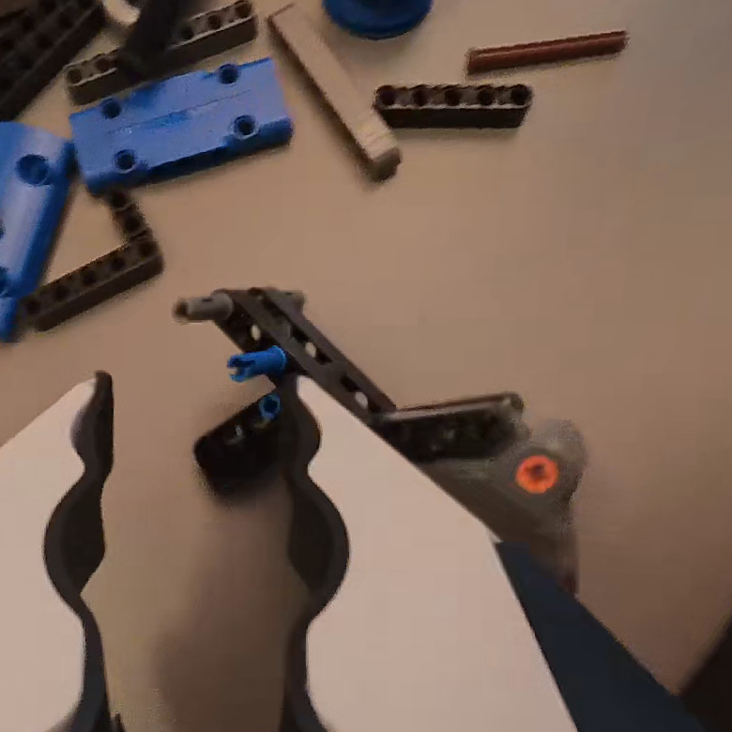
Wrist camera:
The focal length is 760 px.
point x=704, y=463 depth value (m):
0.19
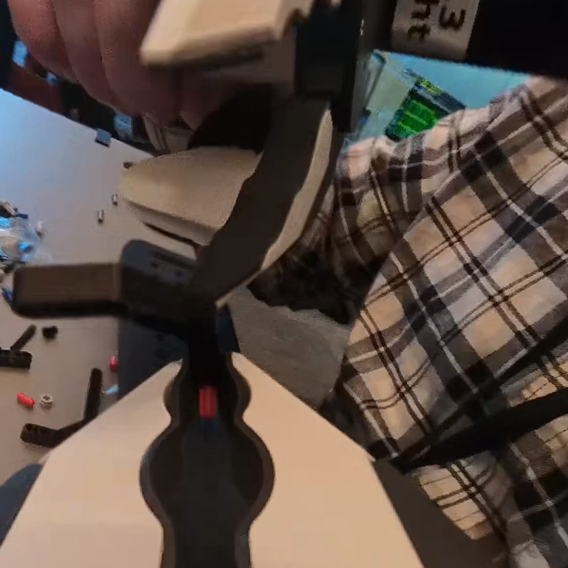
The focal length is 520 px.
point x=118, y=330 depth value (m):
0.39
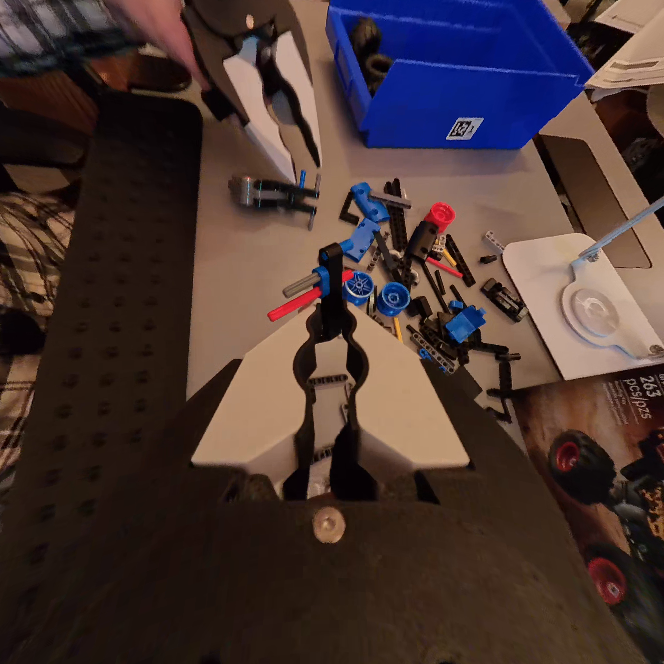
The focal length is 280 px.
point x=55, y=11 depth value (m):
0.22
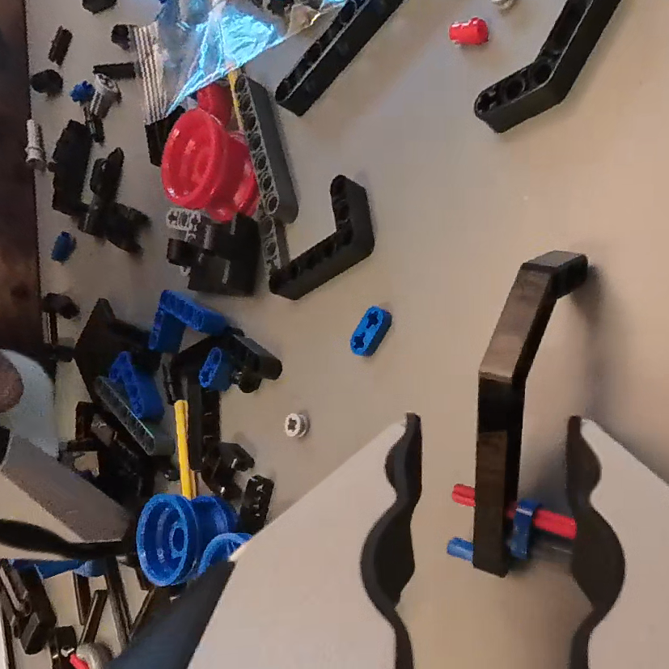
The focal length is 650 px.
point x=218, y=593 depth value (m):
0.09
